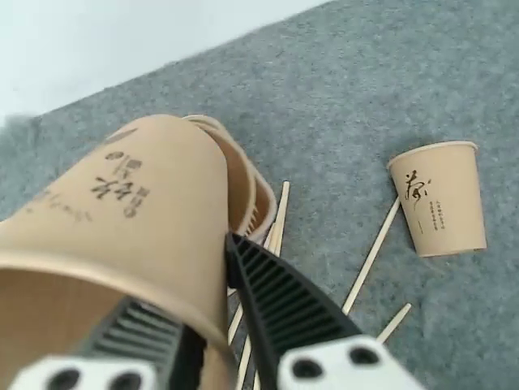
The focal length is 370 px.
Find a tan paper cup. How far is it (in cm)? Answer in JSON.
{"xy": [435, 176], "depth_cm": 31.5}
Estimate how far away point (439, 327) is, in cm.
31.6
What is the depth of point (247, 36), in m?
0.462
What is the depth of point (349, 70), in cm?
44.0
